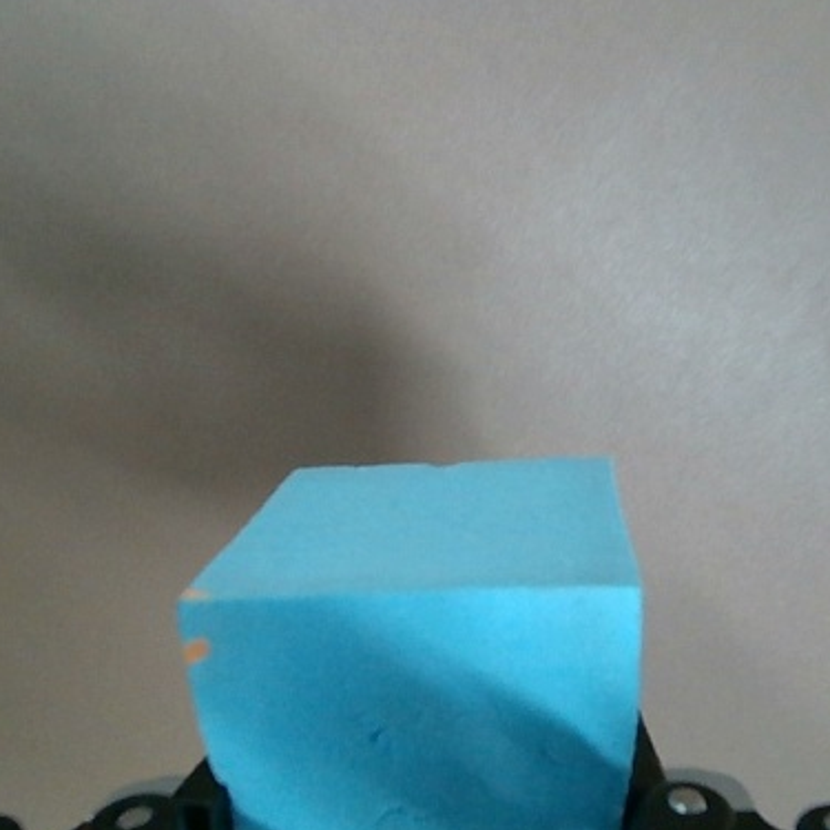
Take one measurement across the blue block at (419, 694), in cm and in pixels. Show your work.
Real size ≈ 6.0 cm
Endpoints: (193, 694), (636, 694)
Size in the image = 636 - 193 = 443 px
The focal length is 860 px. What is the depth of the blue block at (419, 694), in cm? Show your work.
Depth = focal length * real size / size in the image = 860 * 6.0 / 443 = 11.6 cm
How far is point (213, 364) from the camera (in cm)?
26.1
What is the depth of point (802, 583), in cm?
28.5
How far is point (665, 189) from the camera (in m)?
0.257
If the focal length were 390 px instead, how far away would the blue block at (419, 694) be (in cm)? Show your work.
Depth = focal length * real size / size in the image = 390 * 6.0 / 443 = 5.3 cm
